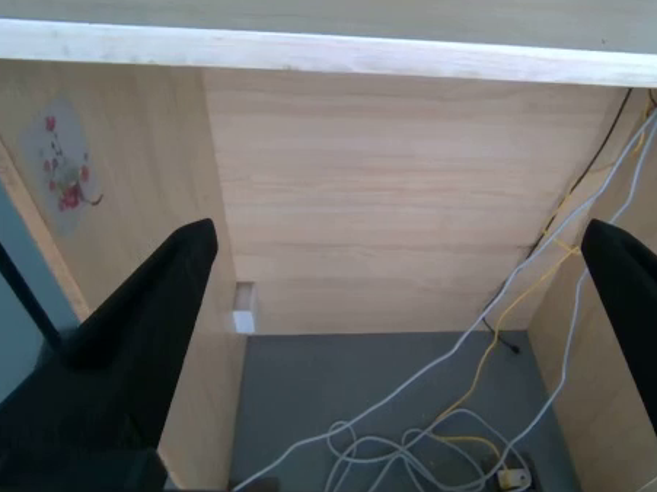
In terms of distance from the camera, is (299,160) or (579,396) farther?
(579,396)

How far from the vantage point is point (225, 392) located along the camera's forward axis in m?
0.978

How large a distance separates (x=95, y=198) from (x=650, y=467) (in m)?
0.975

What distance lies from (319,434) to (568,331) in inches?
24.11

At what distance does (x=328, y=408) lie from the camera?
1111mm

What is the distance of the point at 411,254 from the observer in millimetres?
1054

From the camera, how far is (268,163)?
2.831 ft

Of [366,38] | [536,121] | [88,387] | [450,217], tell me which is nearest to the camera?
[88,387]

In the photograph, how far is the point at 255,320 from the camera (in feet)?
3.635

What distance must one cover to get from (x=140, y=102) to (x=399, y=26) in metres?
0.364

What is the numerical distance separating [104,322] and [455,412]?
3.722ft

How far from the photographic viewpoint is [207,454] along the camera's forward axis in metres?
0.844

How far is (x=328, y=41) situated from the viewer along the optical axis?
0.207 metres

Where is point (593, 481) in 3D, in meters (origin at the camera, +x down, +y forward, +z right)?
(0.505, 0.973, 0.568)

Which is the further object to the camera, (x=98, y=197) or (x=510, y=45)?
(x=98, y=197)

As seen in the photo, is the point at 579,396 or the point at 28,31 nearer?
the point at 28,31

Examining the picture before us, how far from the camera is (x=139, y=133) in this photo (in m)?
0.505

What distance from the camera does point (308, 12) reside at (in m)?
0.234

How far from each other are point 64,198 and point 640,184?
0.883 m

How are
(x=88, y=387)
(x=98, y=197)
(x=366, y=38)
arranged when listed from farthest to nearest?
(x=98, y=197) → (x=366, y=38) → (x=88, y=387)

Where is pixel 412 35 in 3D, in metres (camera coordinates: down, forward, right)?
(-0.093, 0.212, 0.038)

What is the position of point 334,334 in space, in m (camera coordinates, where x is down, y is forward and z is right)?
(0.230, 1.238, 0.016)

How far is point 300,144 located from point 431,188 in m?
0.270
